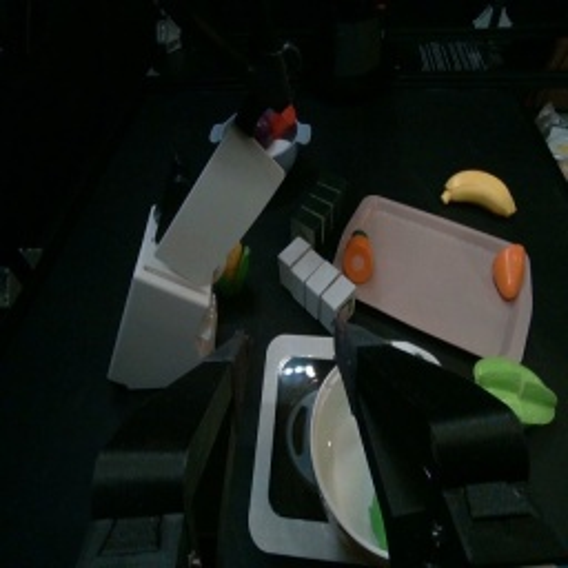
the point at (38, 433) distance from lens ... 38.6 cm
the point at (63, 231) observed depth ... 55.0 cm
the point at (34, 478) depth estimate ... 36.0 cm
